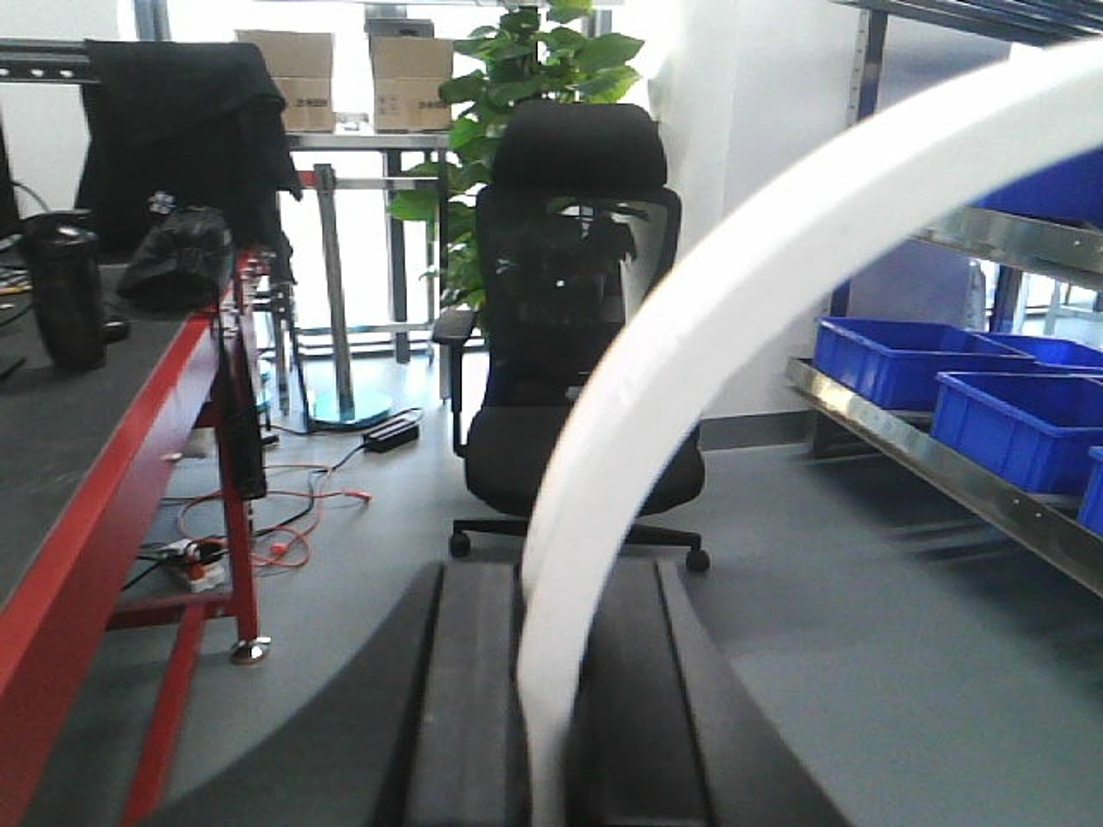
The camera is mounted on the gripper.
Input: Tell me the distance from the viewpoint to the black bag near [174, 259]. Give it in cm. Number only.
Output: 136.2
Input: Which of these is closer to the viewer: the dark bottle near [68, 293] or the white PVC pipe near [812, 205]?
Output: white PVC pipe
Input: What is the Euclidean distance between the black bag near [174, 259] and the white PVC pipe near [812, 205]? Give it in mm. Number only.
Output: 1430
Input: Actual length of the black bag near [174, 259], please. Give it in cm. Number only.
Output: 21.0
